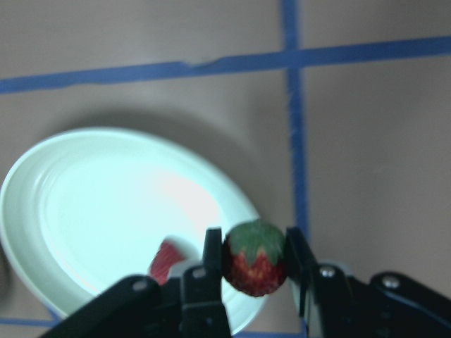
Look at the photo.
Lining up with the strawberry at pixel (254, 244) — what's the left/right and up/down move for the gripper in centimetres?
left: 0.1 cm; up: 1.1 cm
Estimate how far the plate at pixel (93, 198) sits to the left or right of the gripper tips. (in centimetres)
left: 11.2 cm
How far should I advance the hand so its fingertips are level with the plate at pixel (93, 198) in centimetres?
7.7 cm
